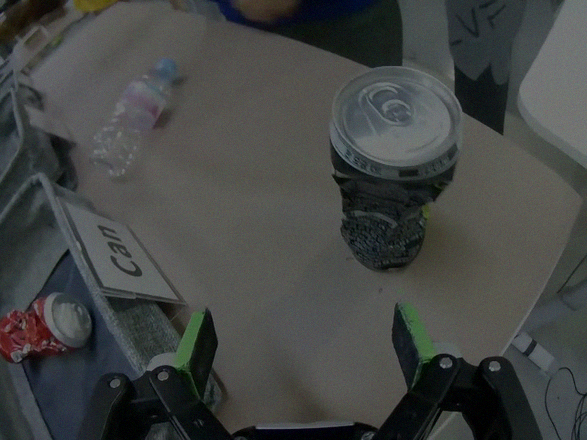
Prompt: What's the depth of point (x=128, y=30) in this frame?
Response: 58.1 centimeters.

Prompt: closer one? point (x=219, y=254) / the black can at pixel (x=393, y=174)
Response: The black can at pixel (x=393, y=174).

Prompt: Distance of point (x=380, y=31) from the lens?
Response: 48.7 centimeters.

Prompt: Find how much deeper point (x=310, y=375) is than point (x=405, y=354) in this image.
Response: 9.1 centimeters.

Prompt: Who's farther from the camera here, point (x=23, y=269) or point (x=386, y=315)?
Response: Point (x=23, y=269).

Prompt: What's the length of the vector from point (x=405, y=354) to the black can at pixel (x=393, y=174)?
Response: 7.0 centimeters.

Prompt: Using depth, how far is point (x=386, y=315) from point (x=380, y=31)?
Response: 48.6 centimeters.

